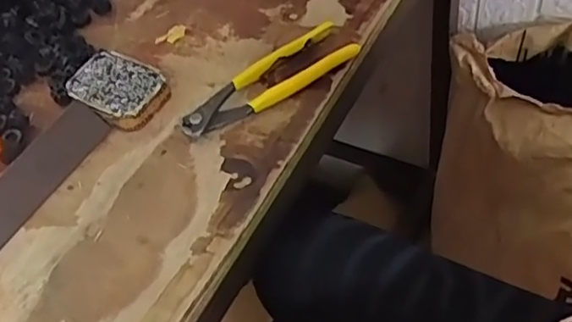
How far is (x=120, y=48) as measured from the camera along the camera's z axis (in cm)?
56.9

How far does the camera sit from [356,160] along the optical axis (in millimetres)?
1104

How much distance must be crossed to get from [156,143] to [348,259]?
186mm

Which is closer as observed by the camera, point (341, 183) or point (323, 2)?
point (323, 2)

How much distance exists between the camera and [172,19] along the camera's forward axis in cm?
58.2

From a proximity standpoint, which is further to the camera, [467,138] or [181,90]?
[467,138]

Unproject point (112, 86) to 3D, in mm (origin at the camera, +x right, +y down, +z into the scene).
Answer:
(-152, -66, 515)

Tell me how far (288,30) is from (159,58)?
0.124 metres

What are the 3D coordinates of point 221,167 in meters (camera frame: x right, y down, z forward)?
(-0.051, 0.005, 0.466)

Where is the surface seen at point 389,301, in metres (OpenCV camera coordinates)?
(0.079, 0.107, 0.447)

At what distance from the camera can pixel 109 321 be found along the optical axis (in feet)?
1.323

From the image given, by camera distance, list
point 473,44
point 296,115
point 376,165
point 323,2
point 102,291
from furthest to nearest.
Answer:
point 376,165 → point 473,44 → point 323,2 → point 296,115 → point 102,291

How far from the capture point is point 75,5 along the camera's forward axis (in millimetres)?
600

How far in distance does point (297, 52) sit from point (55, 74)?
8.99 inches

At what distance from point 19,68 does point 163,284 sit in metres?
0.281

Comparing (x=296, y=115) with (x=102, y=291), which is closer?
(x=102, y=291)

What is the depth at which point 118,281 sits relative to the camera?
420mm

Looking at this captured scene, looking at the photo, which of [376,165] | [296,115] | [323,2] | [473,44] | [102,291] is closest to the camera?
[102,291]

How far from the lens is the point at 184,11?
586 mm

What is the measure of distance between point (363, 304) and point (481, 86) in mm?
380

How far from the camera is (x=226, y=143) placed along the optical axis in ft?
1.577

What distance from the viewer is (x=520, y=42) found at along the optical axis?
74.0 centimetres

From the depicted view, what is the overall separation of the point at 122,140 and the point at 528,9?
52.6cm
